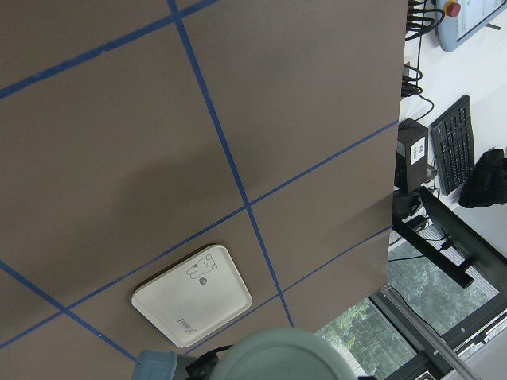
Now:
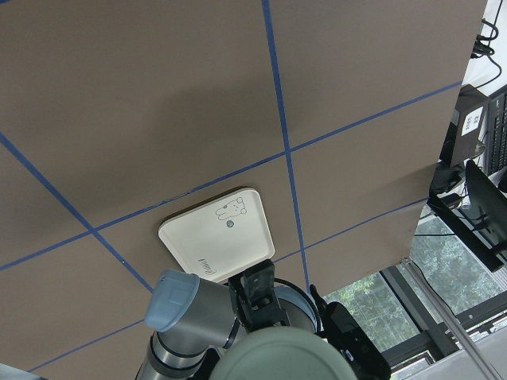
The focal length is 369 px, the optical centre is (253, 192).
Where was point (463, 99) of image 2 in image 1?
[406, 132]
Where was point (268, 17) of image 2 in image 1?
[207, 94]
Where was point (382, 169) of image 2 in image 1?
[342, 207]
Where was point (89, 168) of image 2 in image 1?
[54, 251]
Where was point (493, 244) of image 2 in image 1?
[460, 261]
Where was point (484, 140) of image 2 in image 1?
[435, 164]
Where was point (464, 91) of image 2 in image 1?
[405, 124]
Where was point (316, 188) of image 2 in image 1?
[282, 234]
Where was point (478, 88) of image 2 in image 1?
[418, 121]
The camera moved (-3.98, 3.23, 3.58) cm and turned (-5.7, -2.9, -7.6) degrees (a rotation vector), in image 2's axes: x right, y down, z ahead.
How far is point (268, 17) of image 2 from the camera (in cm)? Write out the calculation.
In image 1: (207, 94)
Lens distortion: small
Corrected for the turn = (207, 94) rotated by (5.7, 2.9, 7.6) degrees = (241, 50)
Parallax in y = 50 - 17 = 33 px
Pixels from centre = 50 - 192 = -142 px
Depth = (focal length * move down - pixels from centre * move ahead) / parallax = (369 * 3.23 - (-142) * 3.58) / 33 = (1191.87 - (-508.36)) / 33 = 1700.23 / 33 = 51.5 cm
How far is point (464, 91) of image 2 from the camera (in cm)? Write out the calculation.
In image 1: (405, 124)
Lens distortion: small
Corrected for the turn = (405, 124) rotated by (5.7, 2.9, 7.6) degrees = (441, 106)
Parallax in x = 441 - 464 = -23 px
Pixels from centre = 441 - 253 = 188 px
Depth = (focal length * move right - pixels from centre * move ahead) / parallax = (369 * (-3.98) - 188 * 3.58) / (-23) = (-1468.62 - 673.04) / (-23) = -2141.66 / (-23) = 93.1 cm
